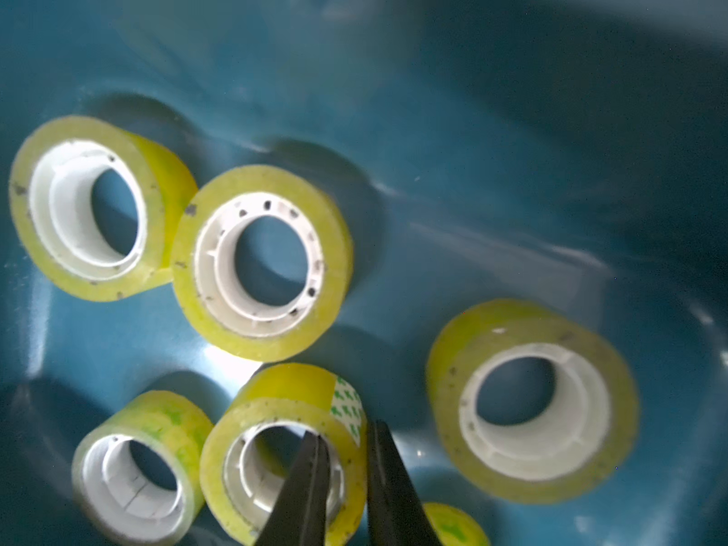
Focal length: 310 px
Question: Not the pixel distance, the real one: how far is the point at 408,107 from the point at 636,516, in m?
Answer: 0.14 m

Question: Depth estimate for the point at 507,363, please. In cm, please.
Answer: 9 cm

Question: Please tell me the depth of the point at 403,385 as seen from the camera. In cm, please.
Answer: 10 cm

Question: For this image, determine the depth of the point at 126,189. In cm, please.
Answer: 10 cm

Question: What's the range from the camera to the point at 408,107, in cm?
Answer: 9 cm

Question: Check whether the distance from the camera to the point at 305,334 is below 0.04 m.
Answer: no

